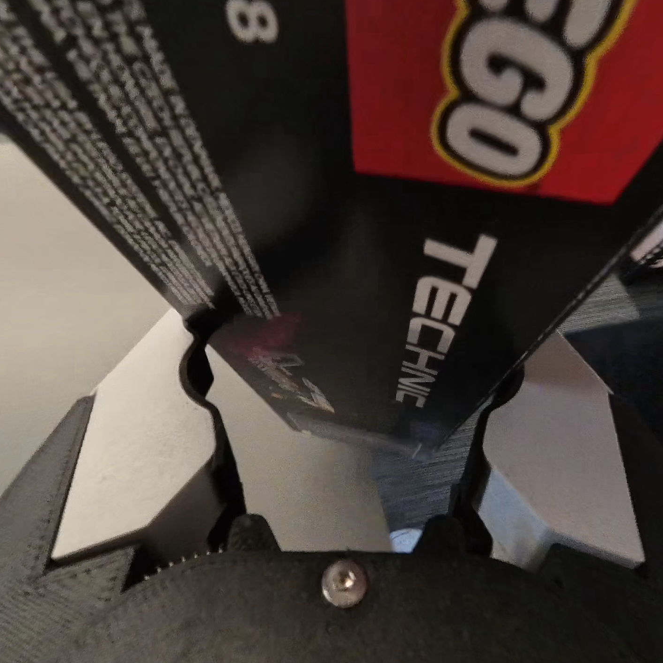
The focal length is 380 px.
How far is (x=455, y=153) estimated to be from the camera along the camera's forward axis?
0.04m

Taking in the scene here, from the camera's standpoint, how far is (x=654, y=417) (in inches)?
17.47

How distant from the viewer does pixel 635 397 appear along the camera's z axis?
1.675 feet

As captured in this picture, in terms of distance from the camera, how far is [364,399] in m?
0.12

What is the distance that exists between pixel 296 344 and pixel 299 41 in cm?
7.2

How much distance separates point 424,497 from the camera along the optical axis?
0.93m

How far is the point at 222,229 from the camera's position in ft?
0.23

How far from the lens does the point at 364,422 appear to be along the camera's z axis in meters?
0.14

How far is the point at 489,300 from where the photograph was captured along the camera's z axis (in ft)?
0.21

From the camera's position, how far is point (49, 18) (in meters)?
0.04

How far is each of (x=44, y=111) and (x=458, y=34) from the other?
0.06 m

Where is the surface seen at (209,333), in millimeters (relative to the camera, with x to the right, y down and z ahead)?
(-35, 0, 113)

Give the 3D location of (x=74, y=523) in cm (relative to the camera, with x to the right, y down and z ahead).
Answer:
(-4.1, 3.1, 6.5)

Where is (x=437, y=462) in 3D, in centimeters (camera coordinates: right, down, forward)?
(22.1, 26.6, 76.4)

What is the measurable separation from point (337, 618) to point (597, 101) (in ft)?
0.21

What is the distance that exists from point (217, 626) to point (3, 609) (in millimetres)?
31
